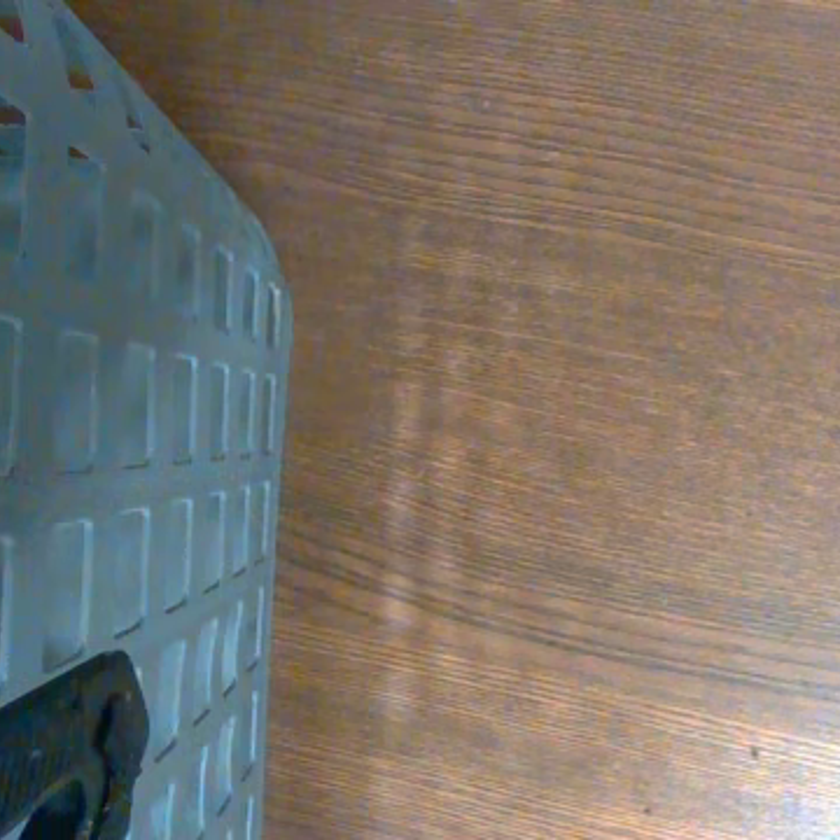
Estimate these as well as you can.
sideways offset of the grey perforated bin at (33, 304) from fingertips	9.1 centimeters to the left
Wrist-cam up/down from the tool axis toward the grey perforated bin	Up
measured depth of the grey perforated bin	14.2 centimeters
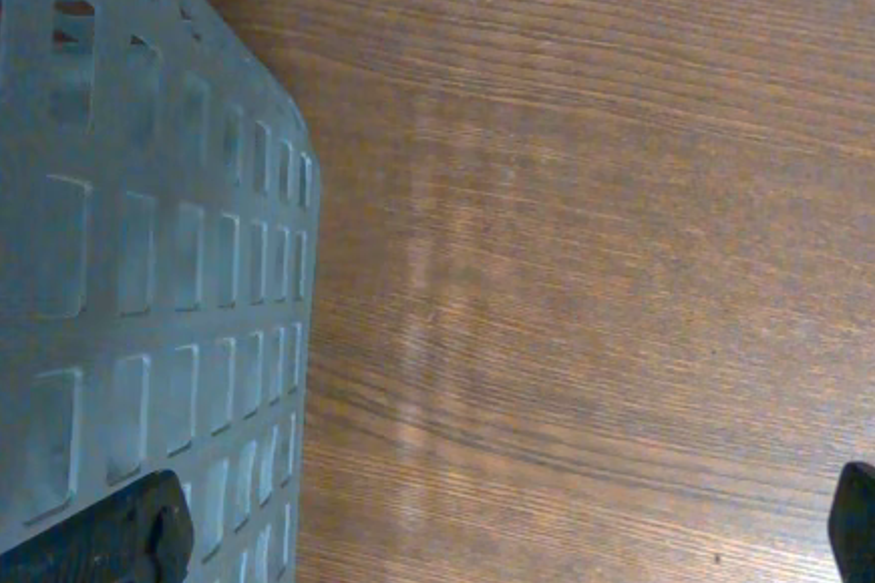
sideways offset of the grey perforated bin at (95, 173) from fingertips	8.8 centimeters to the left
Wrist-cam up/down from the tool axis toward the grey perforated bin	Up
measured depth of the grey perforated bin	13.7 centimeters
